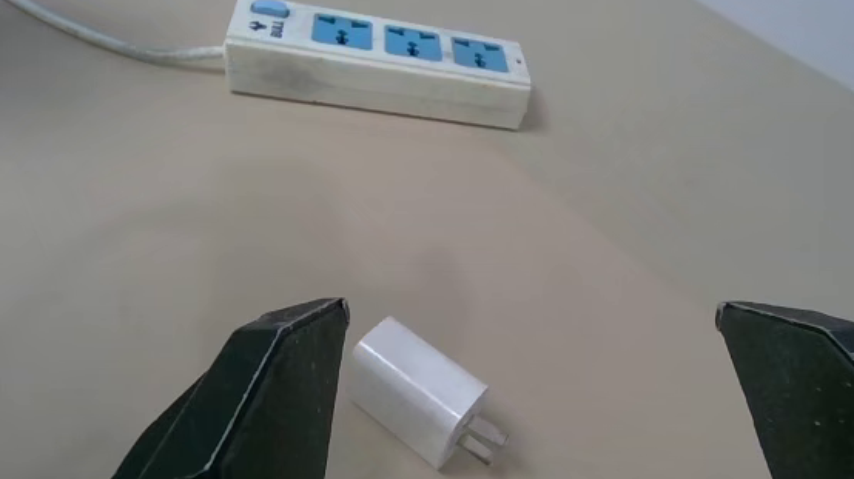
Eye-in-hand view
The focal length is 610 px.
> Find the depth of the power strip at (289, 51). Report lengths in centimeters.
32.7 centimeters.
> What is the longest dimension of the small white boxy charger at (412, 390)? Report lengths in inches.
2.6 inches.
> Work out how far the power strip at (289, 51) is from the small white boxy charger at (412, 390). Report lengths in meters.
0.213 meters.
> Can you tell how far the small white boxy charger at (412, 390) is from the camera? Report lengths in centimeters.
20.8 centimeters.
